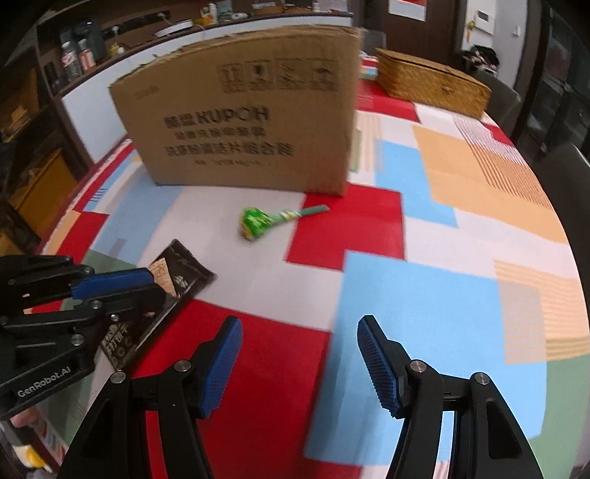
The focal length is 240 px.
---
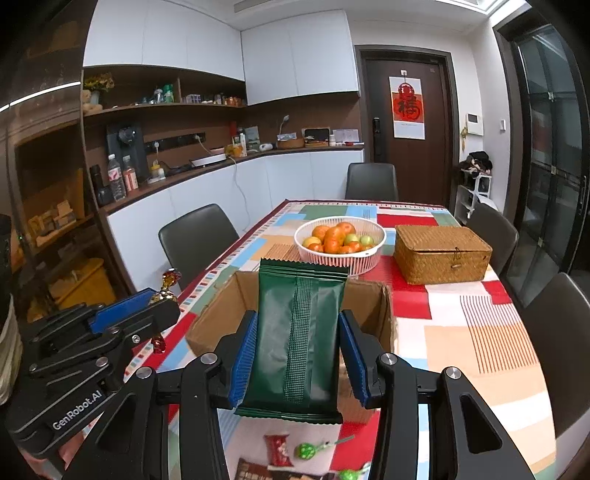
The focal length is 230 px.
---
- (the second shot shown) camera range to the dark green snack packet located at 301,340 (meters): 0.109
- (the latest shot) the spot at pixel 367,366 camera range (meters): 0.073
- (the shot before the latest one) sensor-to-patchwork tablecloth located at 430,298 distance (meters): 0.155
